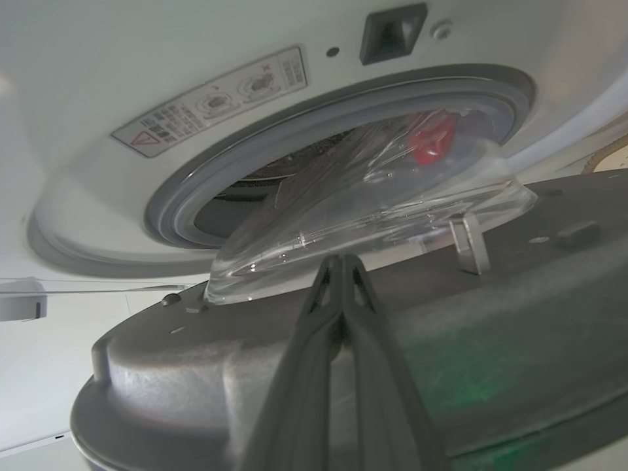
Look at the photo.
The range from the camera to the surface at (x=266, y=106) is 13.2 centimeters.
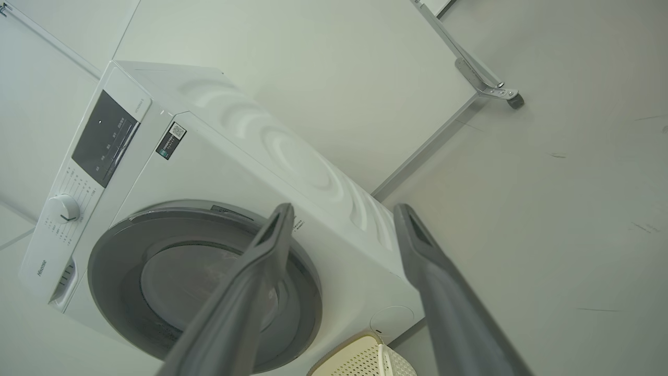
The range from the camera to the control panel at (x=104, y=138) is 40.8 centimeters.
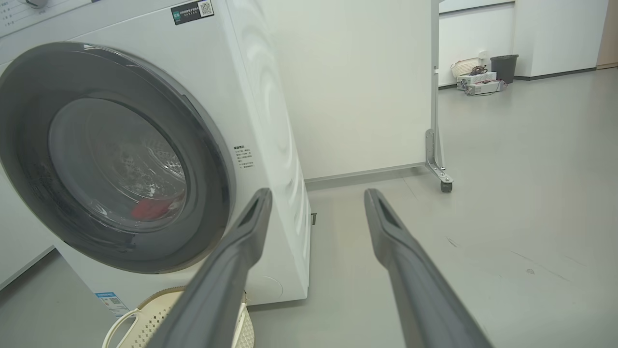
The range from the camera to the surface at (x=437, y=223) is 84.6 centimeters.
